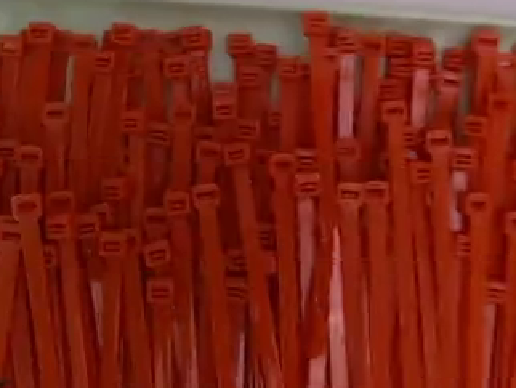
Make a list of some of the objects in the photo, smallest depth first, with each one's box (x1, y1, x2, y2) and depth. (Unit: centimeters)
1. red zip tie: [42, 103, 71, 192]; 22.3 cm
2. red zip tie: [277, 56, 301, 152]; 22.8 cm
3. red zip tie: [357, 34, 386, 176]; 23.4 cm
4. red zip tie: [409, 38, 436, 130]; 23.4 cm

